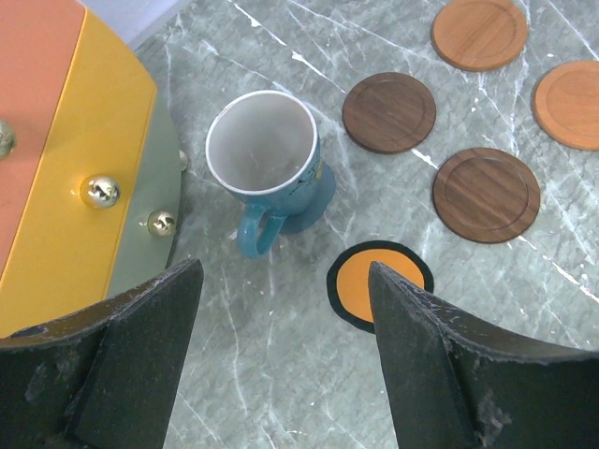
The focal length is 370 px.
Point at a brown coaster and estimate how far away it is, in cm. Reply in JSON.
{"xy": [389, 109], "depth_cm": 36.0}
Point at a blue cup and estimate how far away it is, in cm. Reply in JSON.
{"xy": [263, 144], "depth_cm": 32.2}
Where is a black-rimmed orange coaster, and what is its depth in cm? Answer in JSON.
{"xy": [348, 273], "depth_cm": 33.0}
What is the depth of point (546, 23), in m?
0.363
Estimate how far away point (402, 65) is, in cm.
37.7
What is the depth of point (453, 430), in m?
0.078
